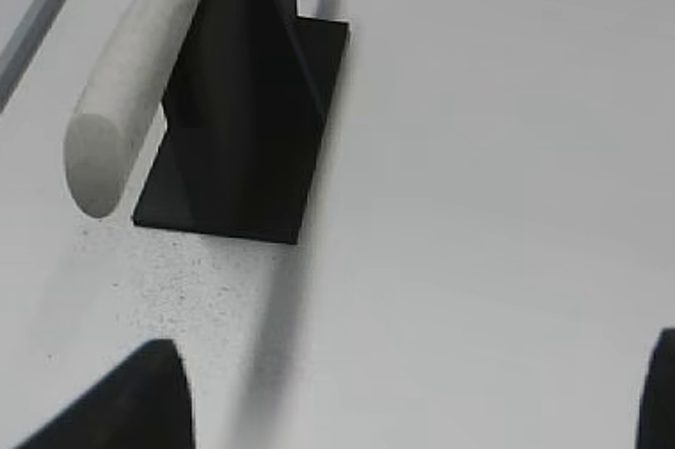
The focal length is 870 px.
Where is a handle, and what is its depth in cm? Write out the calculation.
Pixel: (134, 61)
Edge pixels: (102, 50), (169, 77)
Span in pixels = √((169 − 102)² + (77 − 50)²) = 72 px
Real span ≈ 2.2 cm
Distance from the camera = focal length × real span ÷ span in pixels = 870 × 2.2 ÷ 72 = 26.6 cm
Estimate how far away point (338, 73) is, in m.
0.478
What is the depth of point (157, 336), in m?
0.379
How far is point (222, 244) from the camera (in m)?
0.409
